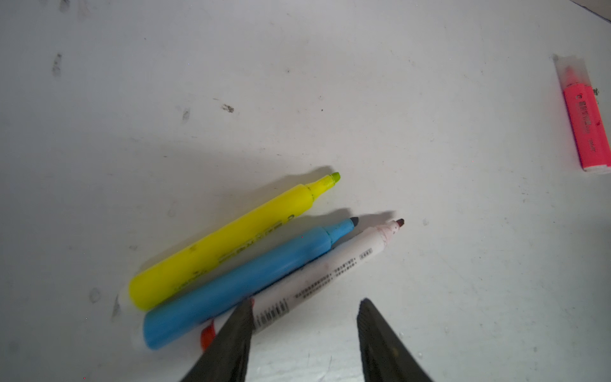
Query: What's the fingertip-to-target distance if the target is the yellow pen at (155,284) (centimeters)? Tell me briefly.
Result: Close to 6.6 centimetres.
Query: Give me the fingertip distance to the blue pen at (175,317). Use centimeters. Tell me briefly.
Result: Roughly 5.6 centimetres.
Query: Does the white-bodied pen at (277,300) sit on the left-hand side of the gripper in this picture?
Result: Yes
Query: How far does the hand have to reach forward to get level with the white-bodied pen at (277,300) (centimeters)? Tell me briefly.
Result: Close to 1.0 centimetres.
